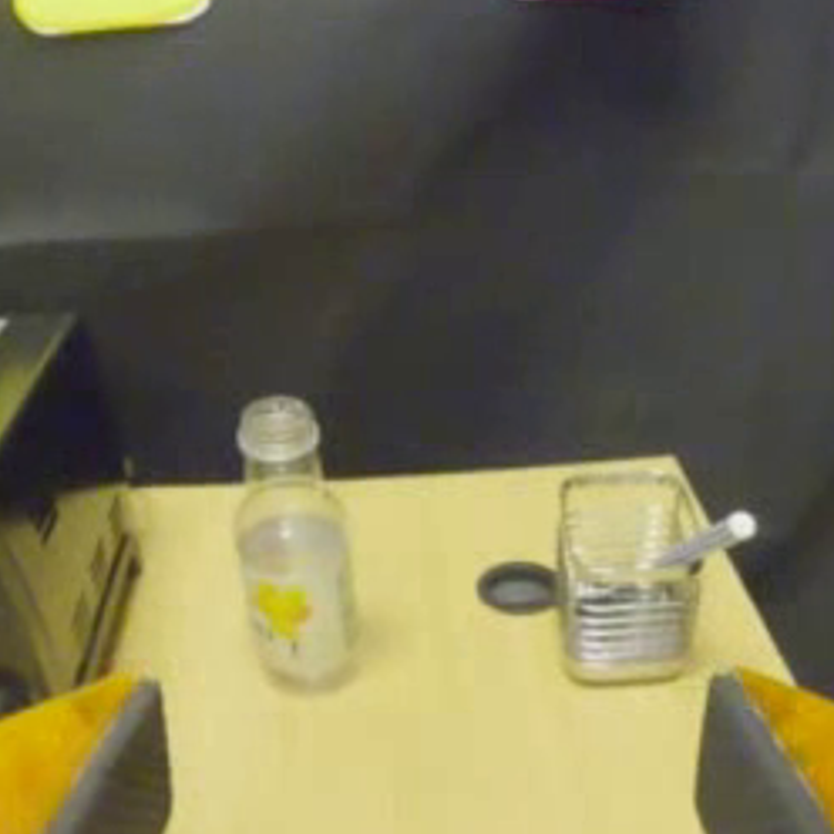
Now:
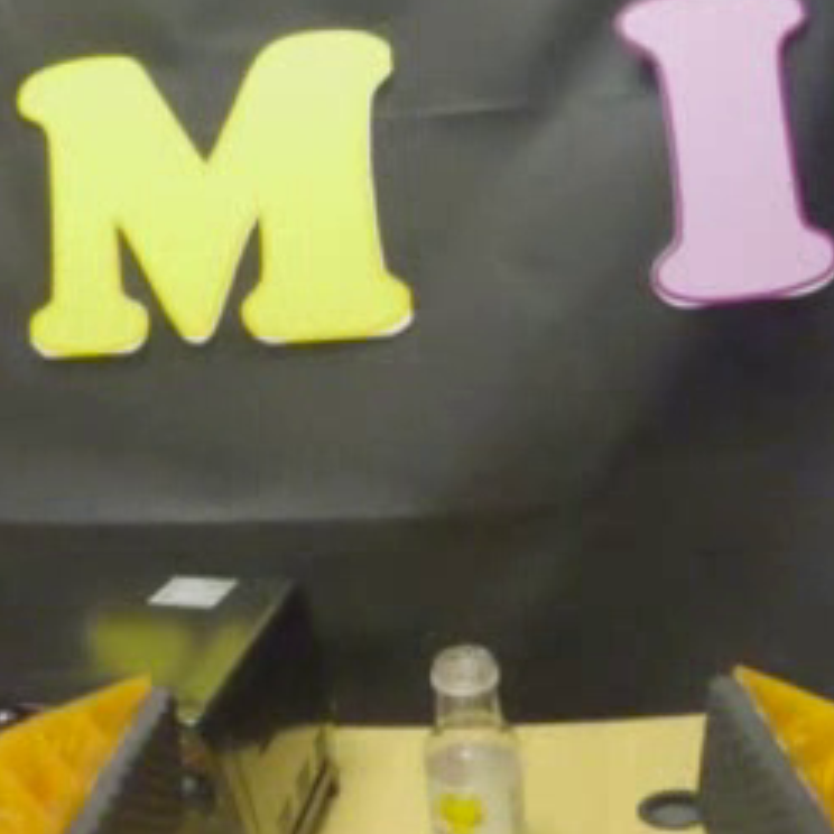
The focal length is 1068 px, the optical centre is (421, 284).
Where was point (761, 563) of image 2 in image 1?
[592, 291]
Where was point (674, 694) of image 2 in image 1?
[507, 440]
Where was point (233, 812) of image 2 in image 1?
[16, 617]
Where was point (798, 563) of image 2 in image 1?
[636, 296]
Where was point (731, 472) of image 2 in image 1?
[565, 192]
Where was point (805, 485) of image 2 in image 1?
[646, 210]
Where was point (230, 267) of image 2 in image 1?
out of view
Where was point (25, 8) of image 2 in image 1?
out of view
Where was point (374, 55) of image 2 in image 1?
out of view
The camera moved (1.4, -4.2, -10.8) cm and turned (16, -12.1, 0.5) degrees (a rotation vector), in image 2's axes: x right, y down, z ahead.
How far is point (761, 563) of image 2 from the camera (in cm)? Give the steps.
In image 1: (592, 291)
Lens distortion: too large to triangulate
Depth ≈ 85.3 cm
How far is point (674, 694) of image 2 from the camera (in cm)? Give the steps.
In image 1: (507, 440)
Lens distortion: too large to triangulate
Depth ≈ 86.4 cm
